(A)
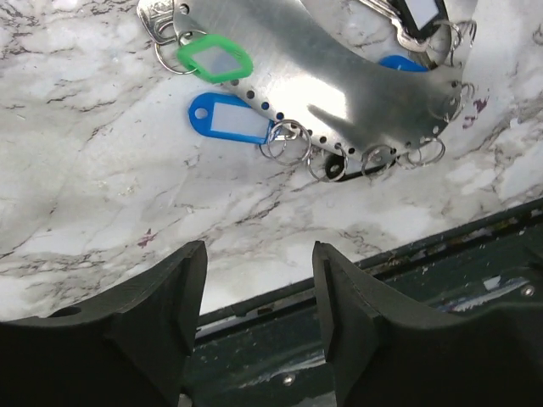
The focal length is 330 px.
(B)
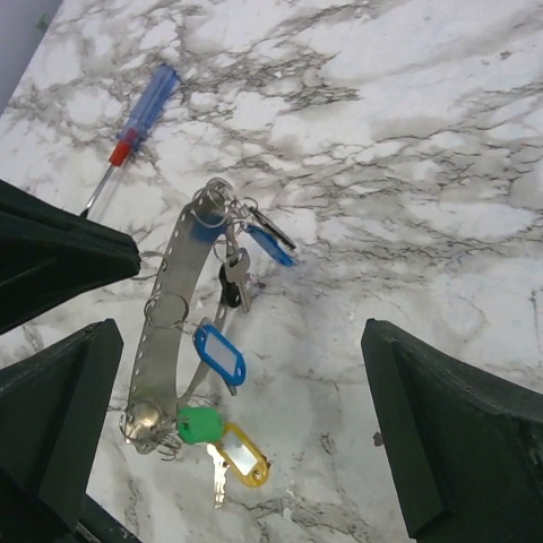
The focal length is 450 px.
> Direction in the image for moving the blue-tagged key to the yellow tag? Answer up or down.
down
